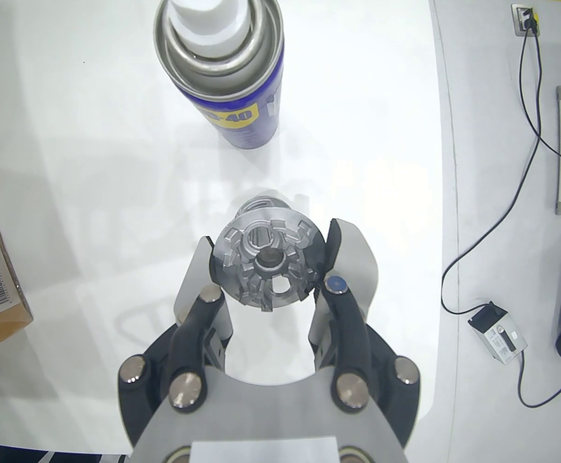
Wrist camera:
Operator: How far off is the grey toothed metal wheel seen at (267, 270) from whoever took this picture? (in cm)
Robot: 10.3 cm
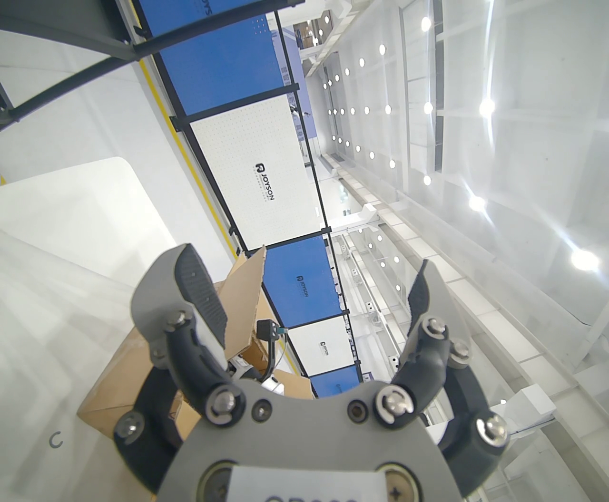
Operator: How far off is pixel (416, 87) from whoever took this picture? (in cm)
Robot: 846.3 cm
